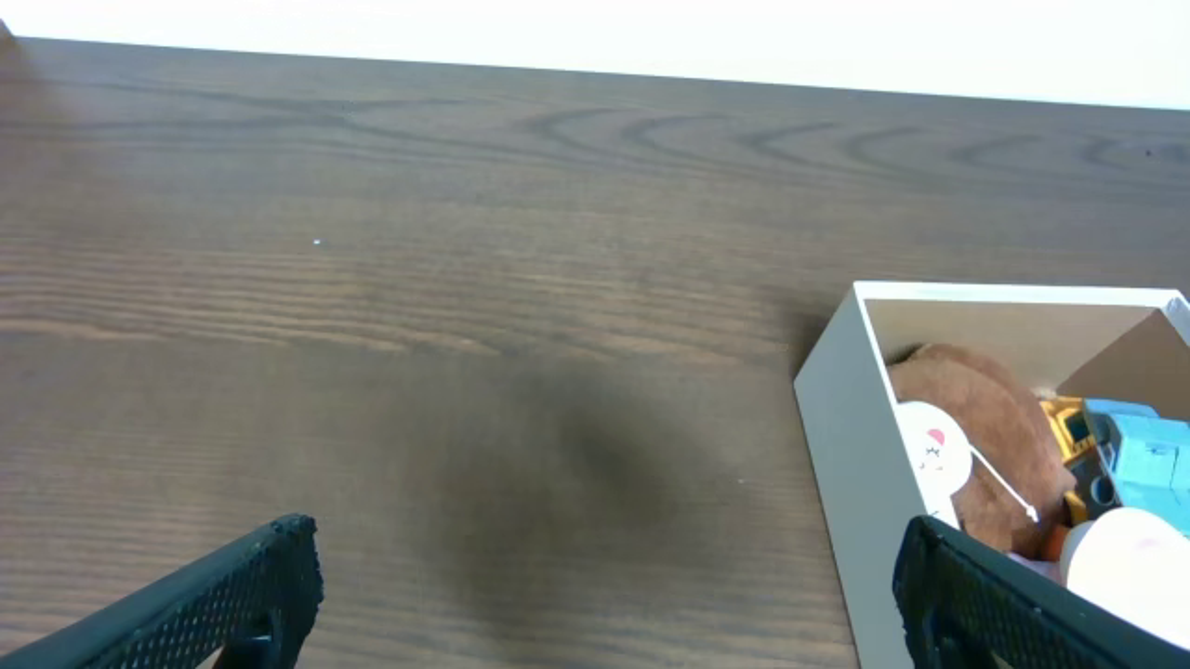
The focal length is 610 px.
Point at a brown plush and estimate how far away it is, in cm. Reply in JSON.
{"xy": [949, 378], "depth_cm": 30.3}
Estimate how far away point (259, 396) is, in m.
0.37
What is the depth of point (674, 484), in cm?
35.0
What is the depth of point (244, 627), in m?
0.08
